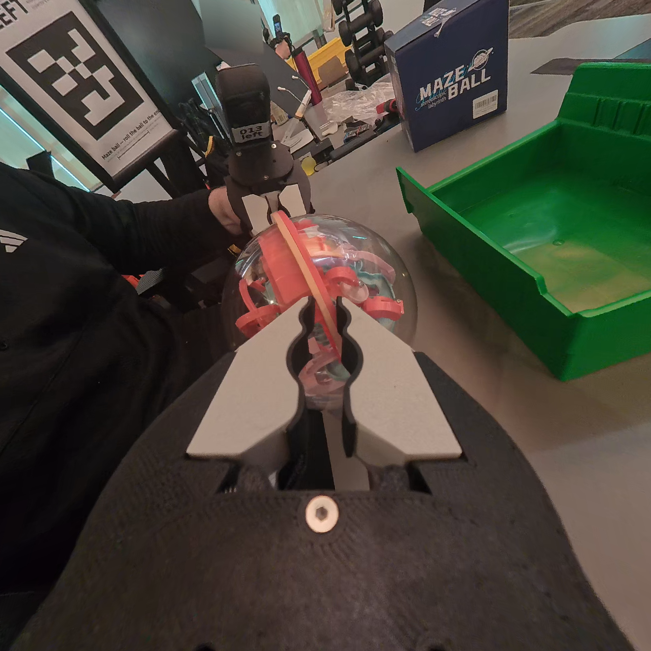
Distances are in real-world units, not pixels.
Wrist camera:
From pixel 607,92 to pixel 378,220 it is 279 mm.
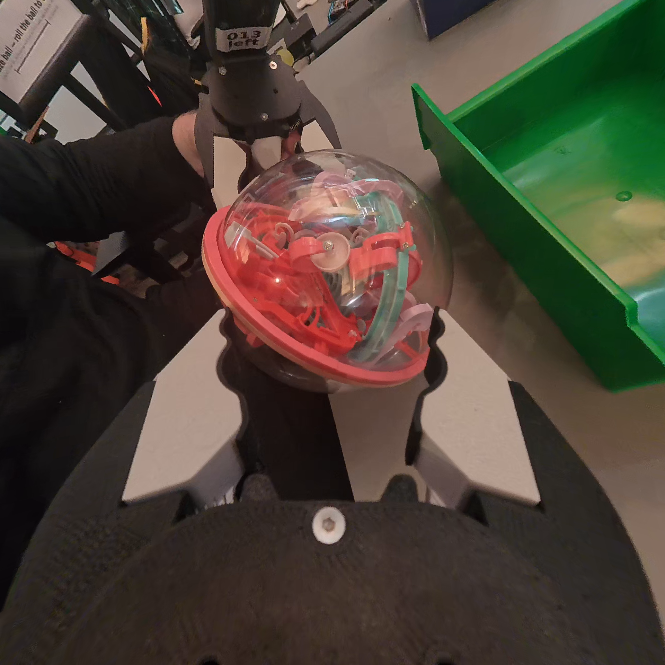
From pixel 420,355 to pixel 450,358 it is 55 mm.
